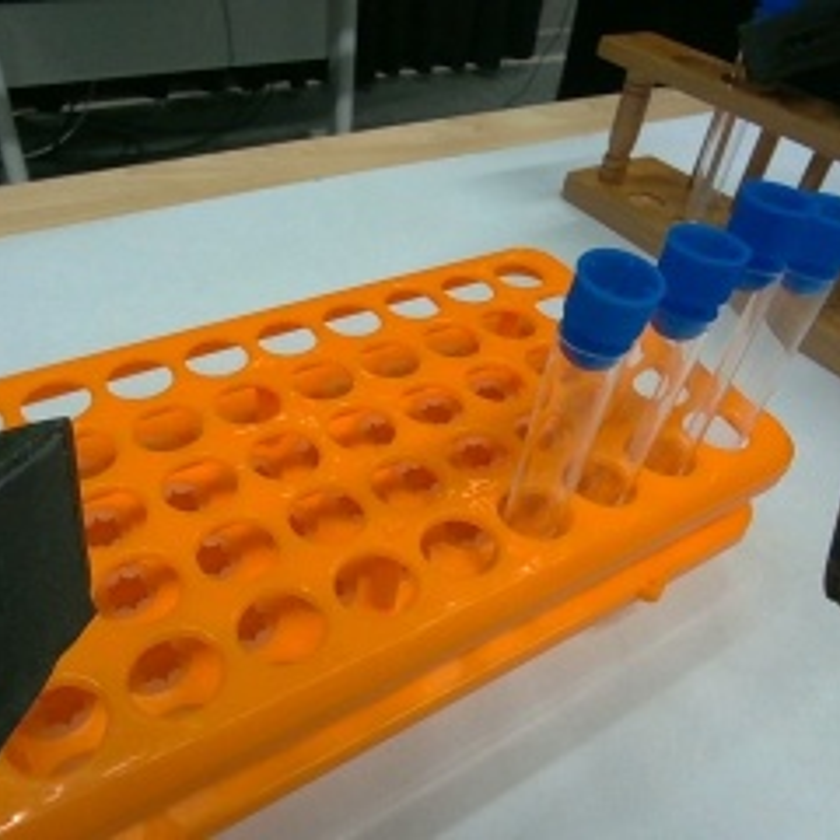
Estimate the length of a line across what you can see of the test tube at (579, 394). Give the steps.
True size ~ 1.5 cm
Edges: (539, 380), (608, 404)
Size in pixels = sqrt((608 - 539)**2 + (404 - 380)**2) = 73 px
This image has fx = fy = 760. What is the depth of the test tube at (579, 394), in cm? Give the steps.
Distance = focal length * true size / size in pixels = 760 * 1.5 / 73 = 15.6 cm
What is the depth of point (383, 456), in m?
0.195
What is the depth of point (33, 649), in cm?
7.6
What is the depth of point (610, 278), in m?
0.142
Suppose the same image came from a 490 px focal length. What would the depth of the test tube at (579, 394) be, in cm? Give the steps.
Distance = focal length * true size / size in pixels = 490 * 1.5 / 73 = 10.1 cm
